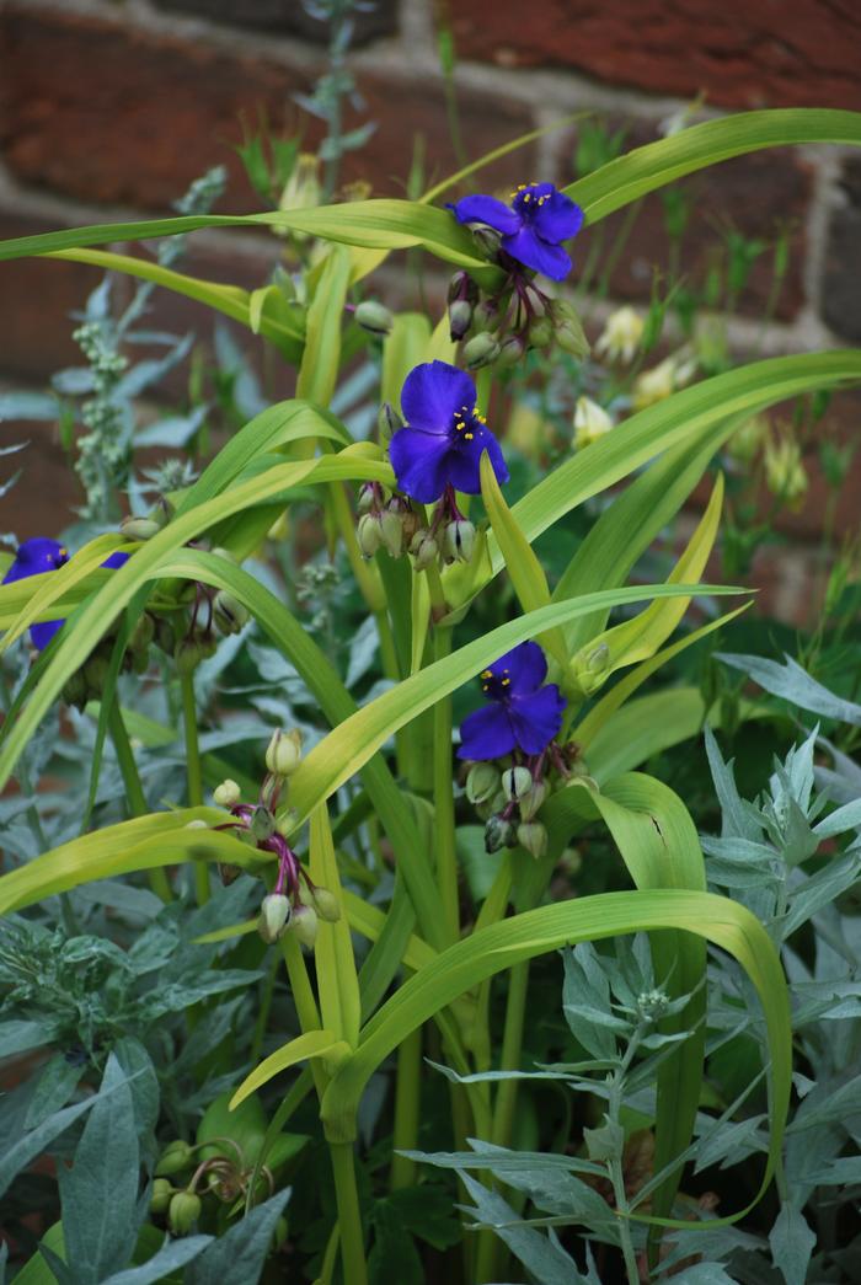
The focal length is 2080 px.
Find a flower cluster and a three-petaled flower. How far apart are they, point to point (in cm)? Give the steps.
Flower cluster: pixel (514, 743), depth ~ 62.9 cm
Three-petaled flower: pixel (440, 434), depth ~ 60.6 cm
Gap across the image ~ 9.4 cm
Depth gap = 62.9 - 60.6 = 2.3 cm
Distance = sqrt(gap across the image**2 + depth gap**2) = sqrt(9.4**2 + 2.3**2) = 9.7 cm
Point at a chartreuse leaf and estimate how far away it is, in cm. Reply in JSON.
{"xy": [561, 935], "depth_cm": 56.9}
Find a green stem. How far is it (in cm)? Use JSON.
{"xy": [443, 799], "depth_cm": 65.3}
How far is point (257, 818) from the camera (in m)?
0.560
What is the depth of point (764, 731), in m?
0.834
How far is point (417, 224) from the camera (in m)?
0.628
